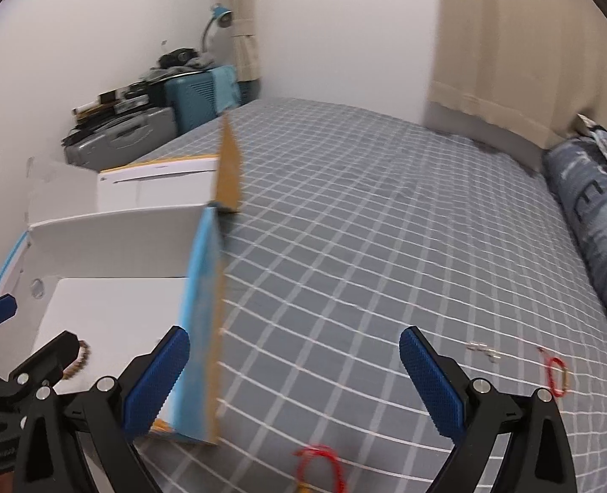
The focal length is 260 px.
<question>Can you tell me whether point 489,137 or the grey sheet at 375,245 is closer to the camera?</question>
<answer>grey sheet at 375,245</answer>
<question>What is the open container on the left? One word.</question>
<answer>Box</answer>
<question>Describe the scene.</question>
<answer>Black gripper fingers with blue pads reach over a bed with a grey and white checked cover. An open cardboard box with a white inside stands on the left, and some small items, including red cords, lie on the bed. Cases and a lamp are in the far left corner, with beige curtains at the back.</answer>
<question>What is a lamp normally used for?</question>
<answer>Giving light</answer>
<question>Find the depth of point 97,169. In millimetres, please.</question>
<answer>655</answer>
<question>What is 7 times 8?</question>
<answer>56</answer>
